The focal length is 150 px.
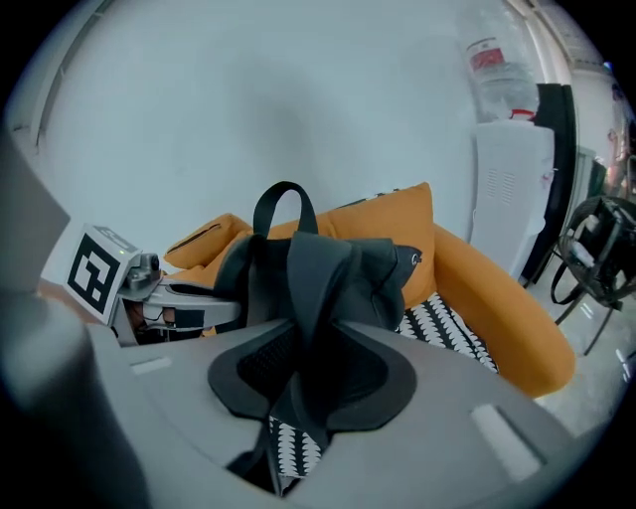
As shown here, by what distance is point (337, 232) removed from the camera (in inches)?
14.03

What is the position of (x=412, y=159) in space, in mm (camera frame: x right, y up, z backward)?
(349, 332, -444)

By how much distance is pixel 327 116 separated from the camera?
37.4 cm

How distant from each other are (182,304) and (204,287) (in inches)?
2.53

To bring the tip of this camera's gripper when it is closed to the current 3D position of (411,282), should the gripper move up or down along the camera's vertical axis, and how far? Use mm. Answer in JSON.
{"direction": "down", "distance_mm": 35}

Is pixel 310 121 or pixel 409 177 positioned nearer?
pixel 310 121

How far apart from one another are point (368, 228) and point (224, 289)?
0.320 m

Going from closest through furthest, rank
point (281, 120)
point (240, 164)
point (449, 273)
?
point (449, 273), point (281, 120), point (240, 164)

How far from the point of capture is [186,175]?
41.1cm

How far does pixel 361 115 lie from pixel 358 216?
0.347 meters

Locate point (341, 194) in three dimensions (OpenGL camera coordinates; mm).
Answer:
(84, 197, -503)

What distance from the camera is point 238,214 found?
1.663ft

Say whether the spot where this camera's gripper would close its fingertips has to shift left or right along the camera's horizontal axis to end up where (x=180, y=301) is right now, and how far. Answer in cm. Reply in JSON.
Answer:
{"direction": "left", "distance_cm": 13.0}

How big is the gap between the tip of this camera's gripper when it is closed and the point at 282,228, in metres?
0.313

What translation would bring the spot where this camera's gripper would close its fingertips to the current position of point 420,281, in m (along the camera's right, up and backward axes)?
(0.298, -0.035, -0.263)

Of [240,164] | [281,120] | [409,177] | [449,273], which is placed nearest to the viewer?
[449,273]

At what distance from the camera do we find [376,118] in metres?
0.376

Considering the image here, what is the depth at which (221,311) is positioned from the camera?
14.2 cm

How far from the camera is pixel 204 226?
1.346 feet

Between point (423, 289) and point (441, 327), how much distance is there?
118 mm

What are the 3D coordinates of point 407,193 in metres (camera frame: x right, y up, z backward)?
(0.249, 0.158, -0.362)

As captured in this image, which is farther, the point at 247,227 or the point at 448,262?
the point at 247,227

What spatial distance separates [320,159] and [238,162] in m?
0.269

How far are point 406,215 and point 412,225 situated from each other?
31 mm

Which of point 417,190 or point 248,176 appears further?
point 248,176

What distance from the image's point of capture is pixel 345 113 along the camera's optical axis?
36.9cm

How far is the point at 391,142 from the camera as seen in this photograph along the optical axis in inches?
16.39
